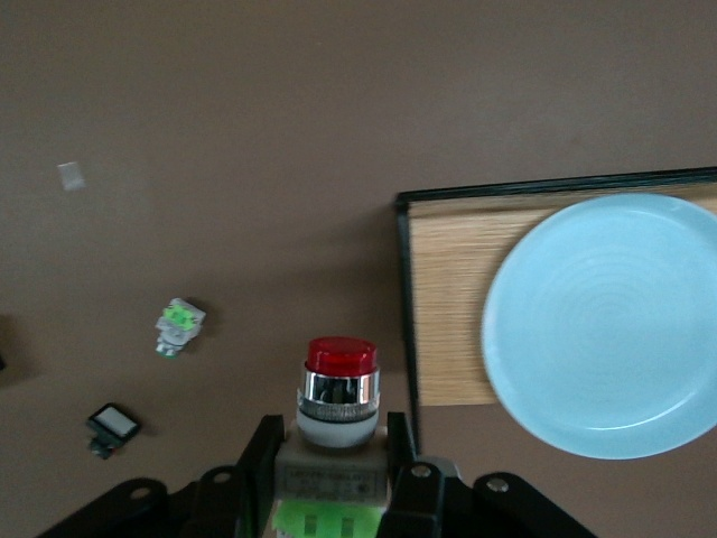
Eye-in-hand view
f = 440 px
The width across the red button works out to 0.028 metres.
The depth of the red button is 0.144 metres.
